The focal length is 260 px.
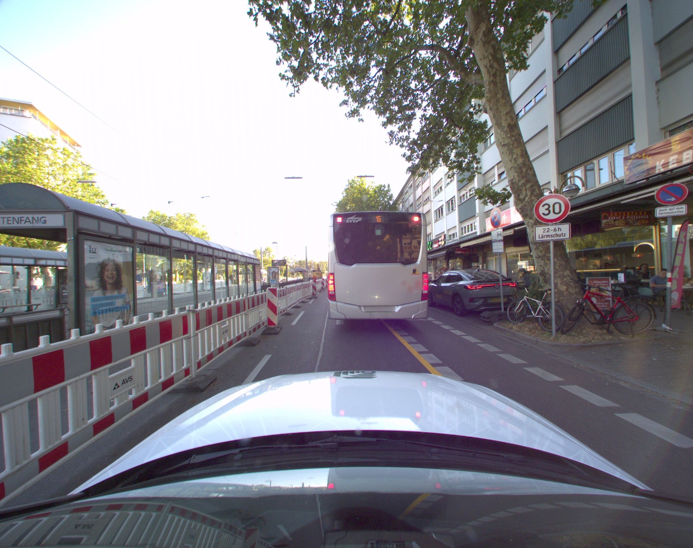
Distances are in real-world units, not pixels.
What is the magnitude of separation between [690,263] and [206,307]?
528 inches

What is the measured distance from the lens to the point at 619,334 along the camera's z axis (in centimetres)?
532

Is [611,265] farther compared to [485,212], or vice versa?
[485,212]

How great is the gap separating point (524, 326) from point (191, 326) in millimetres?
7034

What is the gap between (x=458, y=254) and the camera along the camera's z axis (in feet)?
77.0

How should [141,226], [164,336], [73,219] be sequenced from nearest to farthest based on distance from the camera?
[164,336]
[73,219]
[141,226]

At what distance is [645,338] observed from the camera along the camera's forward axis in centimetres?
500

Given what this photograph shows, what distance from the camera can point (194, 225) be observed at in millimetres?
67950

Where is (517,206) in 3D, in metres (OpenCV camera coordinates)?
(3.81, -1.49, 5.94)

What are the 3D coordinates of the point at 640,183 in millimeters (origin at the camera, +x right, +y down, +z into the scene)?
(7701, -2350, 6914)

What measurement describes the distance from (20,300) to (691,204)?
26864 mm

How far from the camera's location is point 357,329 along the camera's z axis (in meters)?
6.27

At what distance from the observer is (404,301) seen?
6392 millimetres

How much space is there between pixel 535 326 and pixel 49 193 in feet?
33.3

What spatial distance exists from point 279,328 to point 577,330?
23.0 ft

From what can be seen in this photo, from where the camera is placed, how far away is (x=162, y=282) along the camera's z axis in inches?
124

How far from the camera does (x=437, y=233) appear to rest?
29.3 metres

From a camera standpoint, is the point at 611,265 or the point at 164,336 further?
the point at 611,265

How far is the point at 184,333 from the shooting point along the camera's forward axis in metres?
3.45

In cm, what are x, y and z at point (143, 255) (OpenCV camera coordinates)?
(-220, -17, 275)

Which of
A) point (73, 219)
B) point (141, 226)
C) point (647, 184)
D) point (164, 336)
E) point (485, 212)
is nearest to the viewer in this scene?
point (164, 336)

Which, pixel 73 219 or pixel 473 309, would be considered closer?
pixel 73 219

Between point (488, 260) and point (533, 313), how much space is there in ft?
46.0
